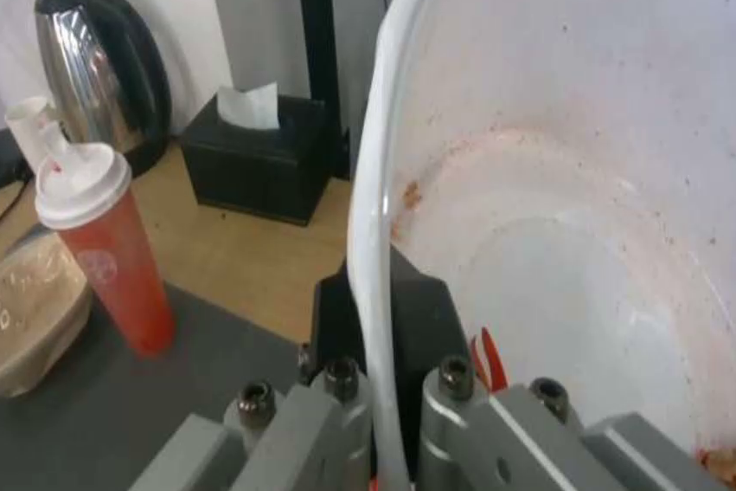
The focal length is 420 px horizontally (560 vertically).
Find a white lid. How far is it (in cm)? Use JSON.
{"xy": [84, 177], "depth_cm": 40.4}
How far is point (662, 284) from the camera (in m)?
0.192
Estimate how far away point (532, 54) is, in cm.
17.9
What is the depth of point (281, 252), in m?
0.611
